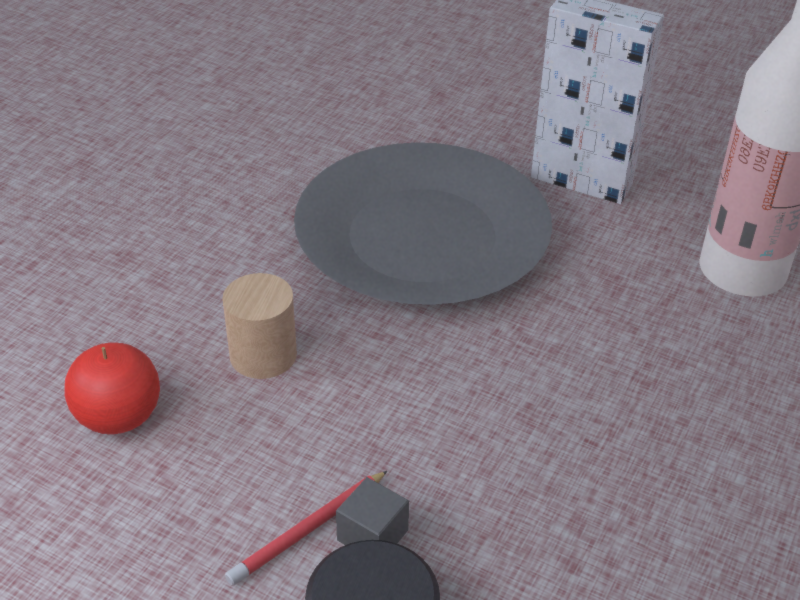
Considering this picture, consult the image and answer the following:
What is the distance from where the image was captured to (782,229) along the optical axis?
93.4 centimetres

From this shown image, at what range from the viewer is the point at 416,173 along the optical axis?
1.089m

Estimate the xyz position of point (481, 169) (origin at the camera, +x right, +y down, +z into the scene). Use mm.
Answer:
(77, -123, 1083)

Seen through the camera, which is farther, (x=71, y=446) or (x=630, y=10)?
(x=630, y=10)

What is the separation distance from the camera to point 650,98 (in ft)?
3.961

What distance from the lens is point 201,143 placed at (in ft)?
3.730

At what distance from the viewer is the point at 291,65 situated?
1.246 metres

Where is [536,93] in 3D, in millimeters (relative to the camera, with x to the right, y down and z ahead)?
(144, -217, 1211)

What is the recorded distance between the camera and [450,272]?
0.994 metres

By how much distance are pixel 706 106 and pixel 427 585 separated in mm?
677

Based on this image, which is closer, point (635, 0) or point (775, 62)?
point (775, 62)

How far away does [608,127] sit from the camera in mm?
1027

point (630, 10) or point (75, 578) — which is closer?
point (75, 578)

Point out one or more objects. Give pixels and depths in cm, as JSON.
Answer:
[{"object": "block", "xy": [372, 514], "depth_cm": 76.6}, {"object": "plate", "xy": [423, 223], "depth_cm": 104.3}]

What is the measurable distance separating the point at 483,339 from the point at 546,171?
22.5cm

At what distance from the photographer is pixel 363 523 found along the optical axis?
2.496ft

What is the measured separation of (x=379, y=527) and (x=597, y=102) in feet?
1.492

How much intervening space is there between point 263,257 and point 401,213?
5.31 inches
